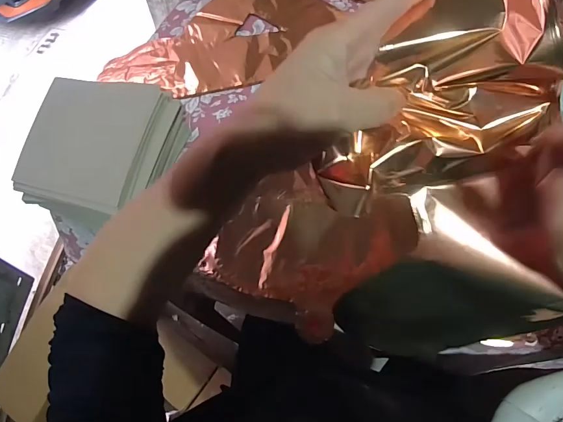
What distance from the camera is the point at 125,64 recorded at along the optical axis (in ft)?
1.970

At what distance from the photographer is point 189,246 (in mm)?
280

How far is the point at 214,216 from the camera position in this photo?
26.7 centimetres

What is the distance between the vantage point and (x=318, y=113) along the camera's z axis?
0.206 m

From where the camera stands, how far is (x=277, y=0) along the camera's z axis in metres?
0.633

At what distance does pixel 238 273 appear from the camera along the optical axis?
17.45 inches

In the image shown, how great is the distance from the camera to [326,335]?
41.4 cm

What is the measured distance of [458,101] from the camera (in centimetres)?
22.9

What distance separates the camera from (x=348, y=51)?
21.1 cm
